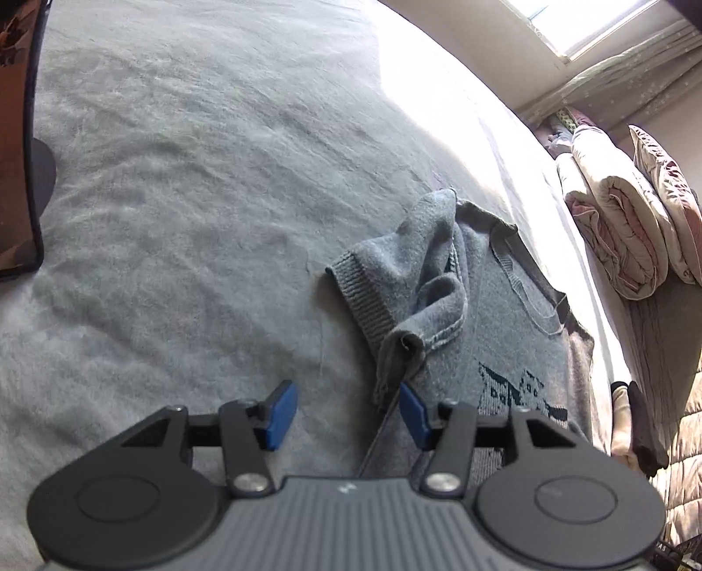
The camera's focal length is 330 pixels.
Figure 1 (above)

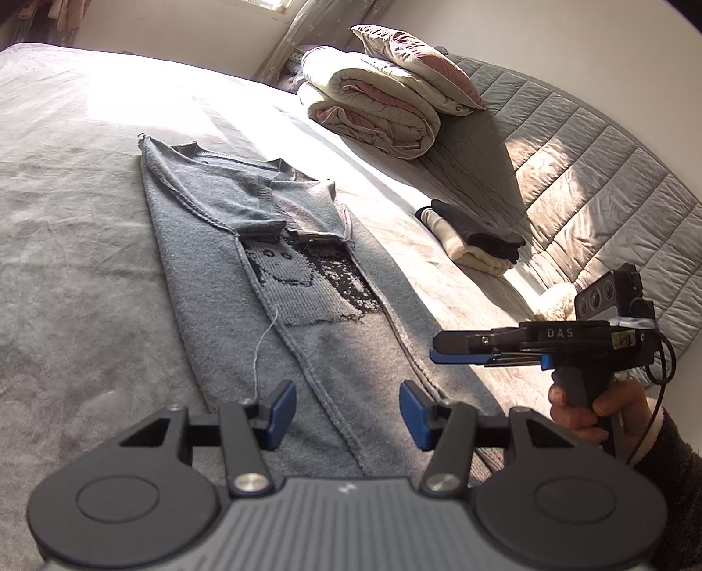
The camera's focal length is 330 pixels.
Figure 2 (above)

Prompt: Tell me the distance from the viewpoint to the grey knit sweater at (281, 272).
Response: 0.308 meters

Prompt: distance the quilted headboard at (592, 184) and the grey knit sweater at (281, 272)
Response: 1.045 meters

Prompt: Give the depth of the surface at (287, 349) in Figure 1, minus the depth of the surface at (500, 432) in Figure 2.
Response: 0.074 meters

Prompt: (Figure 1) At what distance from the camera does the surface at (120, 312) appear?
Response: 0.124 meters

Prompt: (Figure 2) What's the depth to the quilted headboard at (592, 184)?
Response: 0.779 meters

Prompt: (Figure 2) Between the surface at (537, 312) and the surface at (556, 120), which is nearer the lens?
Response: The surface at (537, 312)

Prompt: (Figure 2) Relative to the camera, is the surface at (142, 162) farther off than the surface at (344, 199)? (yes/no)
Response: No

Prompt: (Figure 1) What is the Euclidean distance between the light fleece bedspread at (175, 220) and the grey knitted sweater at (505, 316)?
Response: 0.294 meters

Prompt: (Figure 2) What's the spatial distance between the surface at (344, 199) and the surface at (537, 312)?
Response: 0.502 meters

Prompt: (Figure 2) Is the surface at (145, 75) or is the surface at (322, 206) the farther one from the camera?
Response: The surface at (145, 75)

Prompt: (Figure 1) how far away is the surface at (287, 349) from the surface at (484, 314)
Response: 0.197 meters

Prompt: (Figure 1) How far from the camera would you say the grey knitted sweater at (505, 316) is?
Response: 0.300 meters

